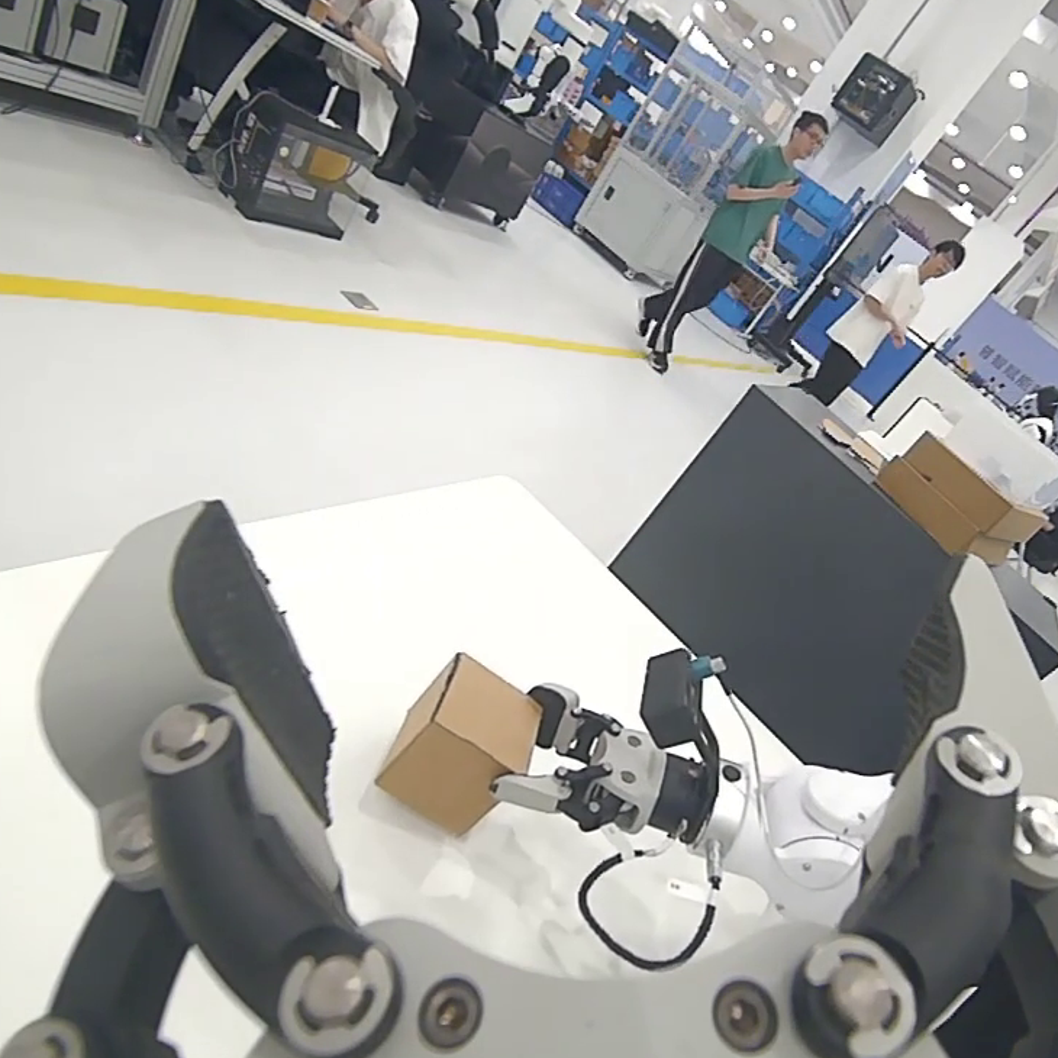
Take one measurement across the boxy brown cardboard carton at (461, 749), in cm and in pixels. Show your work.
Real size ≈ 11.5 cm
Edges: (417, 811), (508, 684)
Apparent size = √((508 - 417)² + (811 - 684)²) = 156 px
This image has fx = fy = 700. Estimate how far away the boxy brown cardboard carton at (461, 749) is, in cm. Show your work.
Depth = focal length · real size / apparent size = 700 · 11.5 / 156 = 51.6 cm
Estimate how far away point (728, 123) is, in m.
5.574
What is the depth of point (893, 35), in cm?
437.2
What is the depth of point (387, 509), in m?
0.787
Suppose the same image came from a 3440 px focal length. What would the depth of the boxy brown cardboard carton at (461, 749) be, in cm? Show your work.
Depth = focal length · real size / apparent size = 3440 · 11.5 / 156 = 253.6 cm
